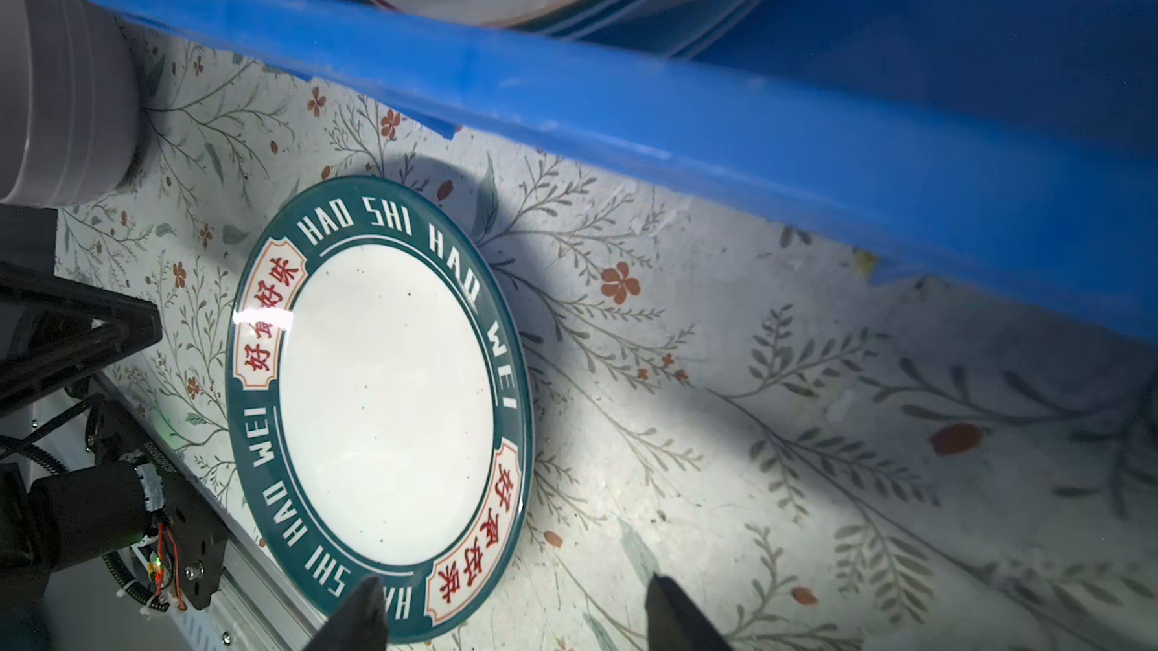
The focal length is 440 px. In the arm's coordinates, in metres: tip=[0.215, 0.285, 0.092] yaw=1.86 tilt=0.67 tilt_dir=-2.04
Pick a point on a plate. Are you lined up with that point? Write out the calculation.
Plate: pixel (379, 403)
Going straight down, the gripper lands at: (622, 489)
Gap right in the image ~ -0.121 m
Gap up in the image ~ 0.024 m
Image right, in the arm's axes = (cos(yaw), sin(yaw)) = (cos(1.86), sin(1.86)) = (-0.285, 0.958)
Image up, in the arm's axes = (-sin(yaw), cos(yaw)) = (-0.958, -0.285)
Move = gap right * image right + gap up * image up = -0.121 * (-0.285, 0.958) + 0.024 * (-0.958, -0.285) = (0.011, -0.123) m
Target = tip + move = (0.215, 0.285) + (0.011, -0.123) = (0.226, 0.162) m
Length of the move = sqrt(0.011**2 + (-0.123)**2) = 0.123 m
Lined up (within 0.02 m)? 0.123 >= 0.02, so no
